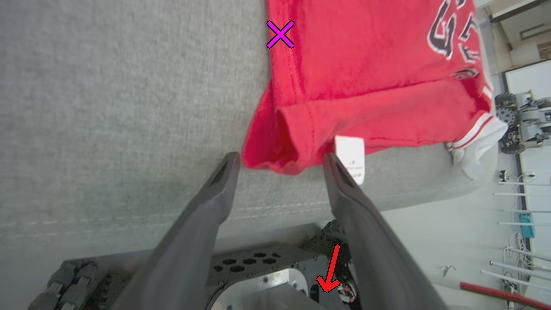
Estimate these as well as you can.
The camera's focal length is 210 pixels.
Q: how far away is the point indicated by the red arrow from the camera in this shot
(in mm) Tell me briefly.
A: 373 mm.
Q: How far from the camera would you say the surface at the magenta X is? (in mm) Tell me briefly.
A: Close to 117 mm.
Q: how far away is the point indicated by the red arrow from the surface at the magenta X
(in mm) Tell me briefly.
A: Just about 419 mm.
